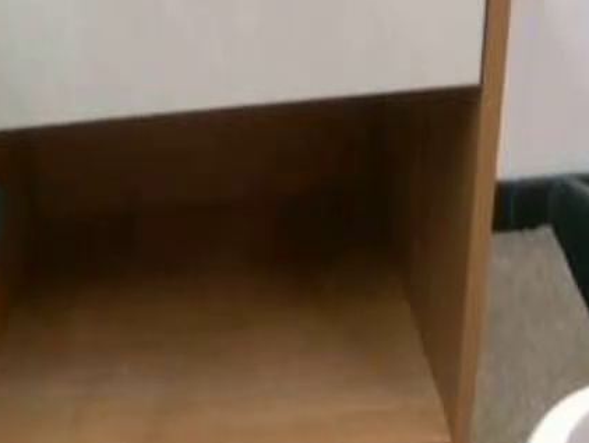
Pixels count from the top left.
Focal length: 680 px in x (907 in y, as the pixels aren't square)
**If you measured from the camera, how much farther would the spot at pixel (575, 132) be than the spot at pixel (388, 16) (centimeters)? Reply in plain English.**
About 41.8 centimeters further away.

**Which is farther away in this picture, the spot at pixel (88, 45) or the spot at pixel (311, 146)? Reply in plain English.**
My answer is the spot at pixel (311, 146).

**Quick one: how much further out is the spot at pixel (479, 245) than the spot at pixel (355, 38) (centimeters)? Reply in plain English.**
Around 6.9 centimeters, I think.

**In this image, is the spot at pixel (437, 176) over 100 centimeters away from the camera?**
Nope

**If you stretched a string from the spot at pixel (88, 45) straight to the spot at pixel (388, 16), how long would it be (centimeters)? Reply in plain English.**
roughly 16.8 centimeters

